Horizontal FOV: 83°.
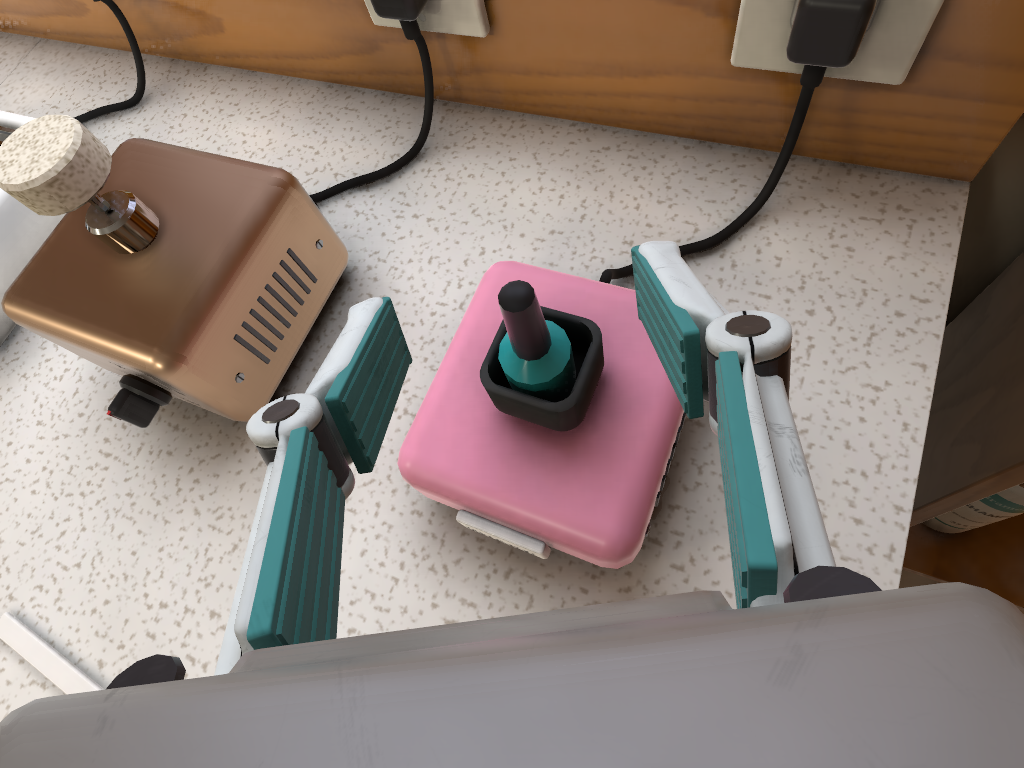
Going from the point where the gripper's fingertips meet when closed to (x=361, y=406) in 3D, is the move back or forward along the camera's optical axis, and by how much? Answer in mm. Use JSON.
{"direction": "back", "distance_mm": 25}

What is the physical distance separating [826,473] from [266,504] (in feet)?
0.874

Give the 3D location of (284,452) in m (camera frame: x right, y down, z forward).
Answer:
(-0.047, 0.014, 0.121)

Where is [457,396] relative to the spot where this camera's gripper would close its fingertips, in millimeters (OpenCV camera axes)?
(-27, 22, 103)

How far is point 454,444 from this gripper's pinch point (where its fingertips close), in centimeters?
10.7

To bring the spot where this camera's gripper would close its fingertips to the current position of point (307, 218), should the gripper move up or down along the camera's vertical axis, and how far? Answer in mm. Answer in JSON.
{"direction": "up", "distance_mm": 77}

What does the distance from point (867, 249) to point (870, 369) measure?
0.074 m

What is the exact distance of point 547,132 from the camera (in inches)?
15.91

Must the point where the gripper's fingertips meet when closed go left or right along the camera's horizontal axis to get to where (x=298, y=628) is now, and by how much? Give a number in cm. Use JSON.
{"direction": "left", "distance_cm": 3.5}

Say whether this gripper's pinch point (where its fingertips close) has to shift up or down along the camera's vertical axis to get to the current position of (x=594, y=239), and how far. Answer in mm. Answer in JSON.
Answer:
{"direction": "up", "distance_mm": 74}

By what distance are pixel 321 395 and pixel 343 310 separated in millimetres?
247

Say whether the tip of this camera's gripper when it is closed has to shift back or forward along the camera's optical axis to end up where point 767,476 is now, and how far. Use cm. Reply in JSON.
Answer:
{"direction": "back", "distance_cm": 8.5}

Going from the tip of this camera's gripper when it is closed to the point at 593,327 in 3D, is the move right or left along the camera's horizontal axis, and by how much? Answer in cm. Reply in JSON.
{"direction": "right", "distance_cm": 3.3}

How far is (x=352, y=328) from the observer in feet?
0.545

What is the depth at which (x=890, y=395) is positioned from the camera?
0.292m

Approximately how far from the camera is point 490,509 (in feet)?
0.841

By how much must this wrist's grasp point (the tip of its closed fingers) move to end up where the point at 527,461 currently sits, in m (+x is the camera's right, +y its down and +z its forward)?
(0.006, 0.050, 0.084)

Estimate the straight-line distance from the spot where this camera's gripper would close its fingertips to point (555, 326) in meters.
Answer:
0.068

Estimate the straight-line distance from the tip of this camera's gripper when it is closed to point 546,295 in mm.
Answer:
120

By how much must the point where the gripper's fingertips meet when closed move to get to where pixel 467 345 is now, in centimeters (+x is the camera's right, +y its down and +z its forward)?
(-2.3, -0.3, 11.3)
